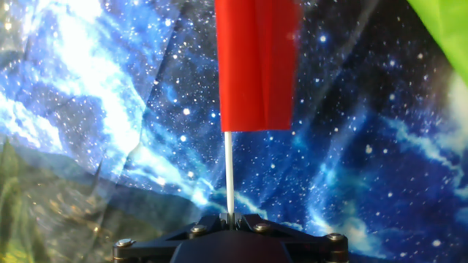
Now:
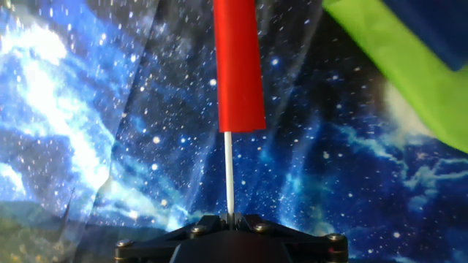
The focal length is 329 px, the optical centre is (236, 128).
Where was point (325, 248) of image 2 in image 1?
on the gripper
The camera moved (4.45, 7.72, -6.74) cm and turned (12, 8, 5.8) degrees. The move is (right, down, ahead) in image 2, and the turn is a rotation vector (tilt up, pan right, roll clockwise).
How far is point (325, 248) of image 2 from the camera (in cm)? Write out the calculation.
Match in image 1: it moves with the camera, so can't triangulate
Depth ≈ 12.9 cm
